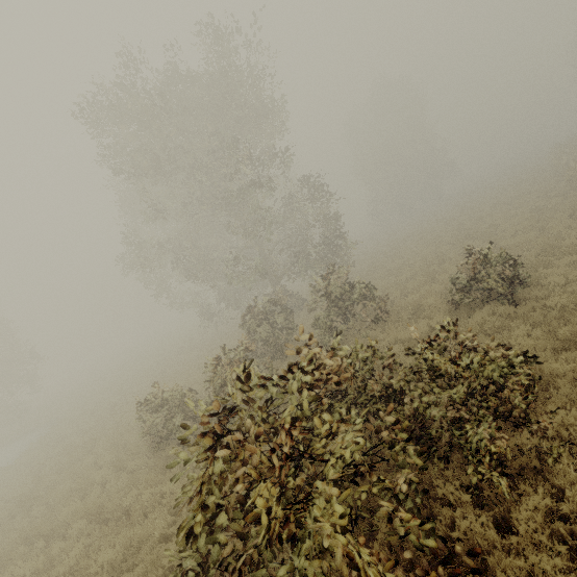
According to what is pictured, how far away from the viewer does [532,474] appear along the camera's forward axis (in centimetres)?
449

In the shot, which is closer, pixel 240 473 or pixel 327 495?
pixel 240 473

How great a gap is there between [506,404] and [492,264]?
6240 mm

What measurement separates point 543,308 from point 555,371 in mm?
3225

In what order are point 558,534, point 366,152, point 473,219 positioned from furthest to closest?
point 366,152
point 473,219
point 558,534

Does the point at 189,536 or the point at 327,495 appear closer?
the point at 189,536

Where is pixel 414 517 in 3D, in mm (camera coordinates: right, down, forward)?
(1381, 2515, 3476)

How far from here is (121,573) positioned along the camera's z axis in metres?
7.02

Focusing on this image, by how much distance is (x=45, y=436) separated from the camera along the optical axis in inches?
861

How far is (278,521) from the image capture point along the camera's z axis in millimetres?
3226

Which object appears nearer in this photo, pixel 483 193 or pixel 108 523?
pixel 108 523

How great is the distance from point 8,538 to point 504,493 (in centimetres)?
1513

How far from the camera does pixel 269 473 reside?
326 centimetres

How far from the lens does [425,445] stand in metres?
6.22

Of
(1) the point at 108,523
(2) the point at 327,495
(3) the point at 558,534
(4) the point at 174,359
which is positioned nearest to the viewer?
(2) the point at 327,495

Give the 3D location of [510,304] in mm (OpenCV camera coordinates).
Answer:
(6359, 475, 9224)

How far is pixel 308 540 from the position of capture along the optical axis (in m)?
3.03

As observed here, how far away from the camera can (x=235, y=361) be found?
10.8 m
